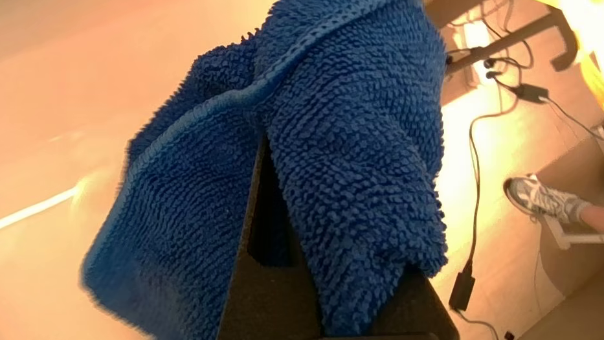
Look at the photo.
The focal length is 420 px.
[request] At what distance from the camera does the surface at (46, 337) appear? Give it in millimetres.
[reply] 297
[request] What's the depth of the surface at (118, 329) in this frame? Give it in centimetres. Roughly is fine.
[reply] 31
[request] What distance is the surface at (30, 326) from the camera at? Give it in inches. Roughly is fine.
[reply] 12
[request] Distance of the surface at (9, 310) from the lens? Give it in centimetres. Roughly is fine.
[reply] 29
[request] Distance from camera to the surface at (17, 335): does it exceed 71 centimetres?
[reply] no
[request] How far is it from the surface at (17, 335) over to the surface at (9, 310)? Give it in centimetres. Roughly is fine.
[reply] 2
